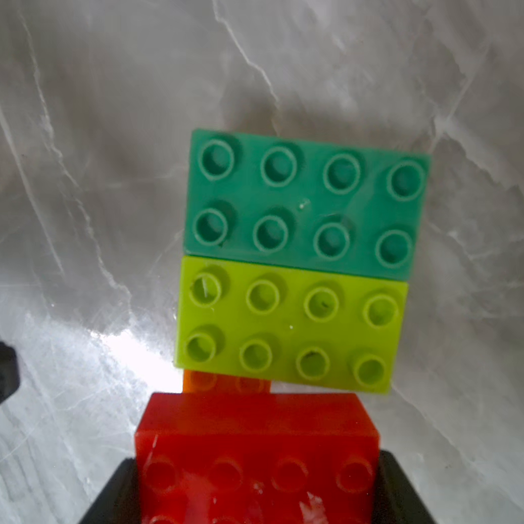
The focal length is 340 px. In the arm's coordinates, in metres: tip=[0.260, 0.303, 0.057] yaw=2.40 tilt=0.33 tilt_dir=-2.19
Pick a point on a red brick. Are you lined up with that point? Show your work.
Red brick: at (253, 430)
Where the gripper would land: (233, 479)
Offset right in the picture ≈ 0.005 m
Offset up in the picture ≈ 0.017 m
Picture right, in the arm's axes = (cos(yaw), sin(yaw)) = (cos(2.40), sin(2.40)) = (-0.737, 0.675)
Picture up, in the arm's axes = (-sin(yaw), cos(yaw)) = (-0.675, -0.737)
Move = offset right · picture right + offset up · picture up = 0.005 · (-0.737, 0.675) + 0.017 · (-0.675, -0.737) = (-0.015, -0.009) m
New position = tip + move = (0.260, 0.303) + (-0.015, -0.009) = (0.245, 0.294) m
Distance to move = √((-0.015)² + (-0.009)²) = 0.017 m
Lined up (within 0.02 m)? 0.017 < 0.02, so yes
